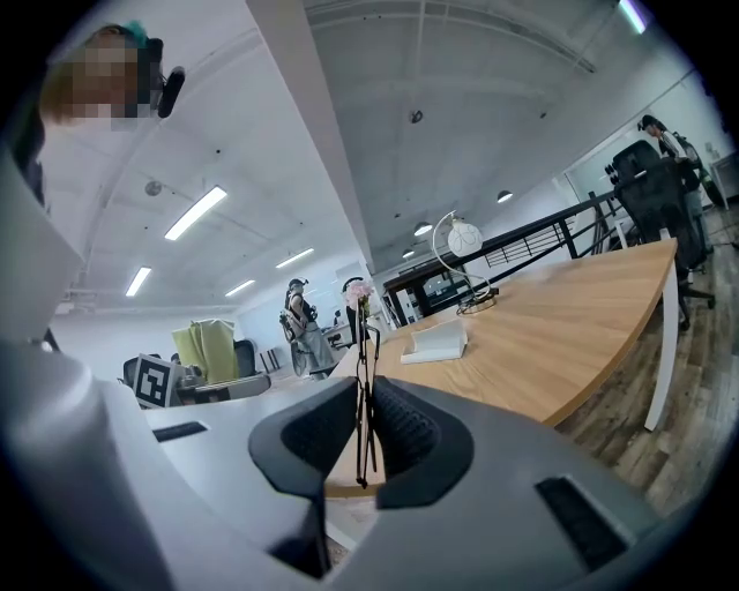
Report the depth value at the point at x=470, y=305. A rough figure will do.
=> 2 feet.
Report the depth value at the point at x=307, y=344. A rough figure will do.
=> 7 feet.
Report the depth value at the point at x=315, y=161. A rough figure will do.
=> 8 feet.
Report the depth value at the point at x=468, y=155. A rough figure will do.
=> 10 feet.
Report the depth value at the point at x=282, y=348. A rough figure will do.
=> 17 feet.
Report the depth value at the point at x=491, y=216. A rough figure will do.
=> 16 feet.
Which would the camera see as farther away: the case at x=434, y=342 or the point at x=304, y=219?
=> The point at x=304, y=219.
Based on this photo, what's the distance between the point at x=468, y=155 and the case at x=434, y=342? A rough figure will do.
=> 15 feet.
